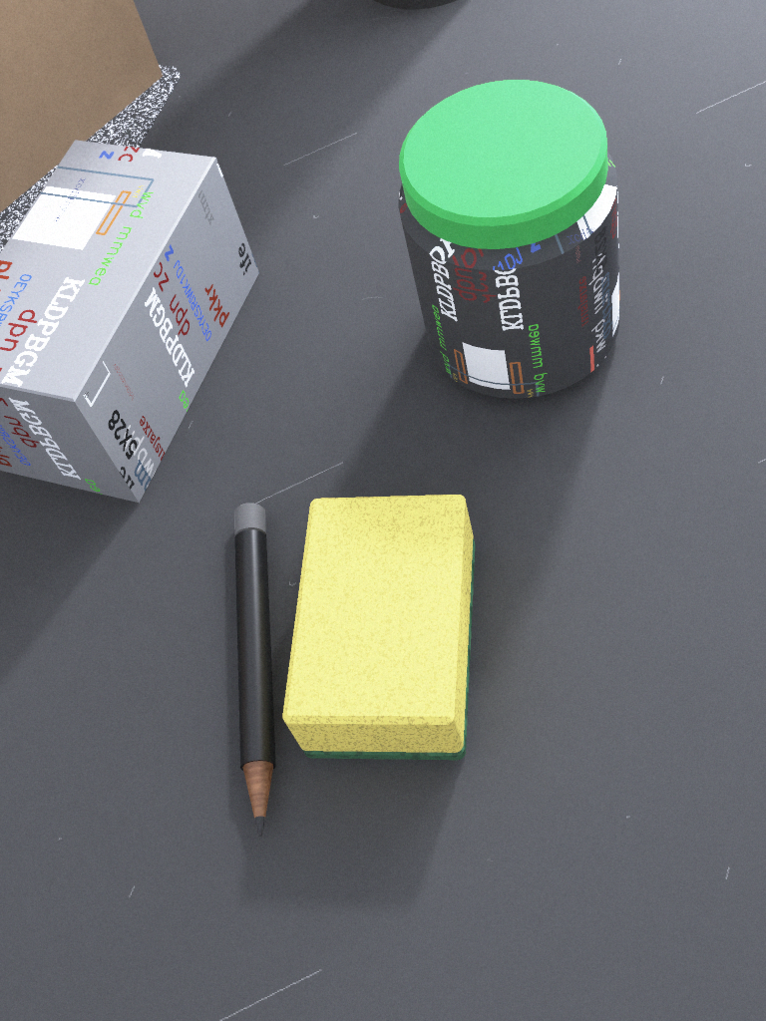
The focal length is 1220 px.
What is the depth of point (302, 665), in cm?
40.6
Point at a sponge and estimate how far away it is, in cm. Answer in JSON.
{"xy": [383, 629], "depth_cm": 40.7}
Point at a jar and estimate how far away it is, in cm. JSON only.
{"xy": [513, 236], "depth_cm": 41.4}
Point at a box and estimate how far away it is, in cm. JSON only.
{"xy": [115, 313], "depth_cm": 45.9}
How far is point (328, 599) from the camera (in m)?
0.42
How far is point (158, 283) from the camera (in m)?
0.48
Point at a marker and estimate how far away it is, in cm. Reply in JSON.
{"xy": [254, 657], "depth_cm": 43.6}
